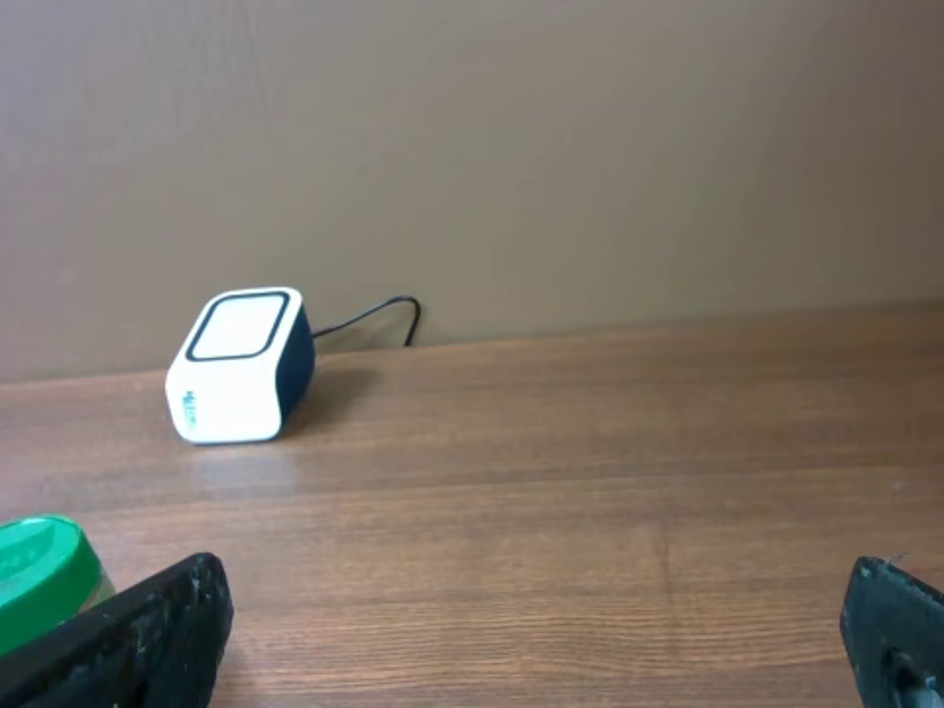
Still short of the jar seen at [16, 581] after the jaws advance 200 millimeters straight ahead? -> no
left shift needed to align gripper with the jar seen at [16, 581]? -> yes
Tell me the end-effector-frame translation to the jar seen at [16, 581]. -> left 210 millimeters, down 119 millimeters, forward 120 millimeters
